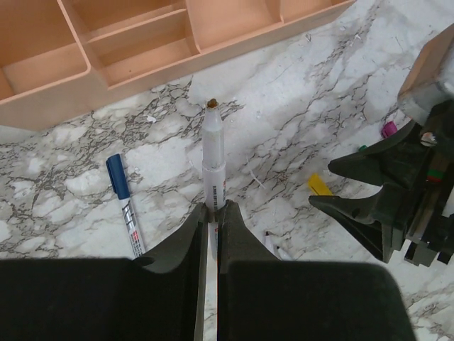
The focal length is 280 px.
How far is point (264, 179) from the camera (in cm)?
29.0
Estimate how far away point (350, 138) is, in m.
0.305
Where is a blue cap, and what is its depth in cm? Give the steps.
Location: (114, 163)
Endpoints: (112, 155), (123, 198)
Apparent size = sqrt((123 - 112)^2 + (198 - 155)^2) = 44 px
Real size ≈ 4.0 cm
Depth = focal length * real size / apparent size = 280 * 4.0 / 44 = 25.5 cm
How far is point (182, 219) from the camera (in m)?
0.277
